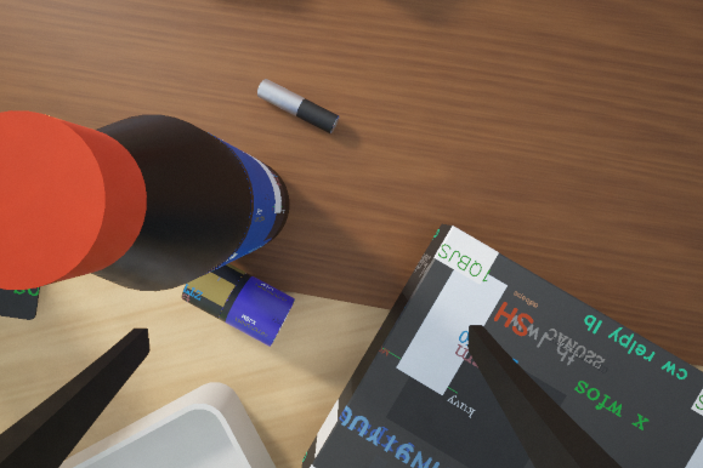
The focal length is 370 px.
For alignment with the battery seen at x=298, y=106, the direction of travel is left.
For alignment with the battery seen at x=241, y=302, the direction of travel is left.
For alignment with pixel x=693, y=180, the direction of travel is right.
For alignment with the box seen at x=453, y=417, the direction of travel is right.
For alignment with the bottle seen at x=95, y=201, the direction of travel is left.
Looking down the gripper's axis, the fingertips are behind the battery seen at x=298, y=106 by 8.5cm.
